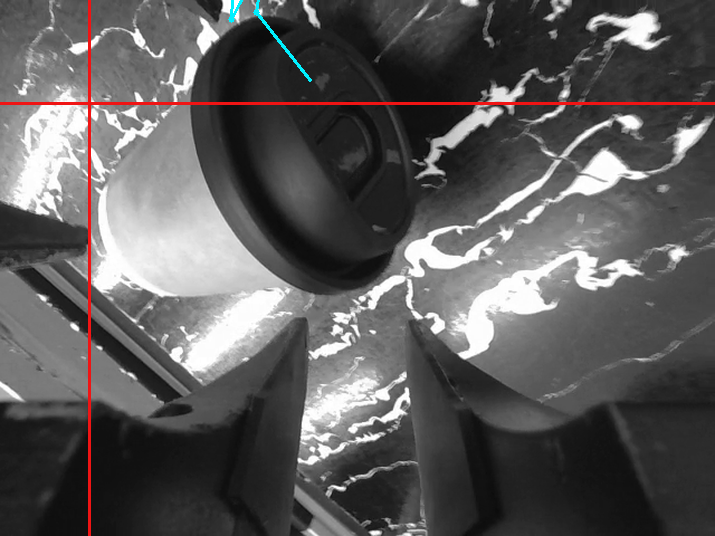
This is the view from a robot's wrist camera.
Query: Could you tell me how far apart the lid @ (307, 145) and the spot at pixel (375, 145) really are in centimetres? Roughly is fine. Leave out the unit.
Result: 5
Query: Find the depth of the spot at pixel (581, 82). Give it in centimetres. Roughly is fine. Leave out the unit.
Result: 15
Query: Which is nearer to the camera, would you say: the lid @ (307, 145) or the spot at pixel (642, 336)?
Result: lid @ (307, 145)
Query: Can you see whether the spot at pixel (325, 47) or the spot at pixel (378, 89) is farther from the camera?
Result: spot at pixel (378, 89)
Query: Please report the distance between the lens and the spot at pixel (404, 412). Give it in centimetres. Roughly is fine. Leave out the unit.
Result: 25
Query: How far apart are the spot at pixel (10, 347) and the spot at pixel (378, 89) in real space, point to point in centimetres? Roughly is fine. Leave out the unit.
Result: 34
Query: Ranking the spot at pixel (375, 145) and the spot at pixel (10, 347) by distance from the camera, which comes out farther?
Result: spot at pixel (10, 347)
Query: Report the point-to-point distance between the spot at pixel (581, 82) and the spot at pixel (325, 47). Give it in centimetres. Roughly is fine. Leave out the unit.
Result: 9
